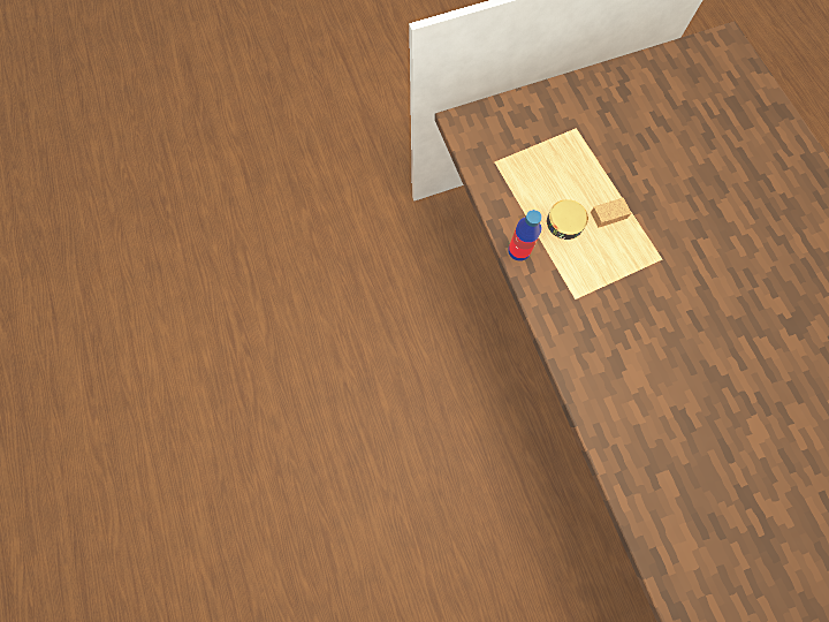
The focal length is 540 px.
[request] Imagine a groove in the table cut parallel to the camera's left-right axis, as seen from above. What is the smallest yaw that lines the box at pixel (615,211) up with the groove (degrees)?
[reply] 19
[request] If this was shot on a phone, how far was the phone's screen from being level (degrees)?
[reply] 18
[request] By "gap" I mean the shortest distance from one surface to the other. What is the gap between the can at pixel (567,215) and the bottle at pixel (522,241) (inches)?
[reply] 2.3
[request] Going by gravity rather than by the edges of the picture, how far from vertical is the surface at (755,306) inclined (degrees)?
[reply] 90
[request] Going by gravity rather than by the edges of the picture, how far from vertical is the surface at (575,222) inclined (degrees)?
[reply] 90
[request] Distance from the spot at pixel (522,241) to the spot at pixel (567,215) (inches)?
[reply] 6.1
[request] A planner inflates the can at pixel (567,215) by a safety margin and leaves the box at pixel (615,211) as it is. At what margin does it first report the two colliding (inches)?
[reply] 0.9
